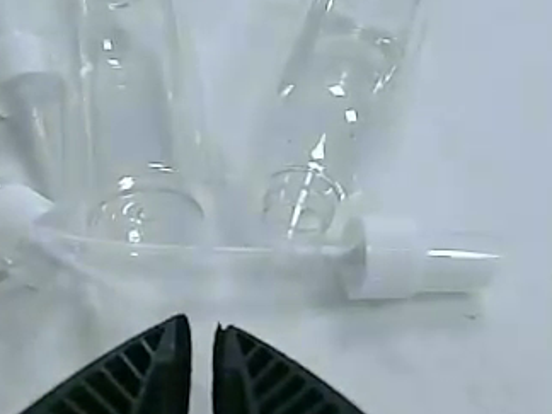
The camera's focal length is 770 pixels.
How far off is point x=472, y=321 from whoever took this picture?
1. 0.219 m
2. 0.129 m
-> 1. 0.219 m
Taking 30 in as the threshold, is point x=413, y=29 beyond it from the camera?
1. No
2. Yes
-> 1. No
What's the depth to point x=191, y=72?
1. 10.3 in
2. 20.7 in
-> 1. 10.3 in
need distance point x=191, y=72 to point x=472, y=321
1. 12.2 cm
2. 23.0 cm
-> 1. 12.2 cm
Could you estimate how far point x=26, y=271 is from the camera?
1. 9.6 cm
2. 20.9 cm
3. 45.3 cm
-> 2. 20.9 cm
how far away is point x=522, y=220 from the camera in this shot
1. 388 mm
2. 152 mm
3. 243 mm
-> 3. 243 mm
